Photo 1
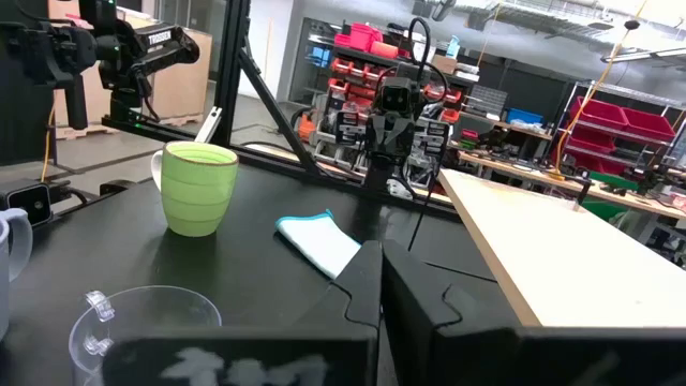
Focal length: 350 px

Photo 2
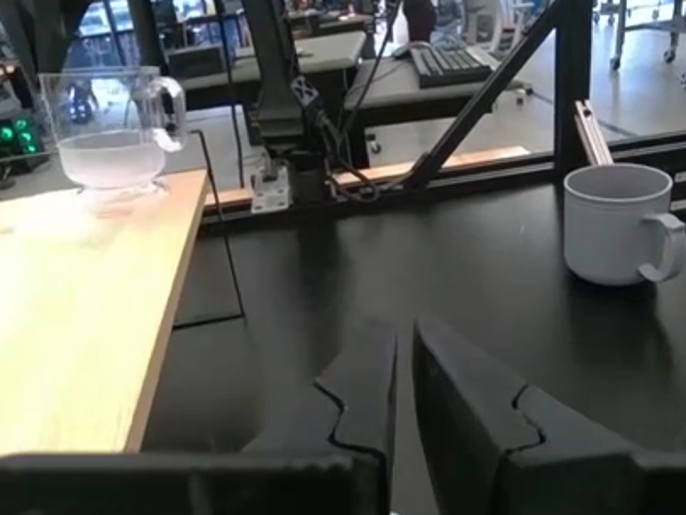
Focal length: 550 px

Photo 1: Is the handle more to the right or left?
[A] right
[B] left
B
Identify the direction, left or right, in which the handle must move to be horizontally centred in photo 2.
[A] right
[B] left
B
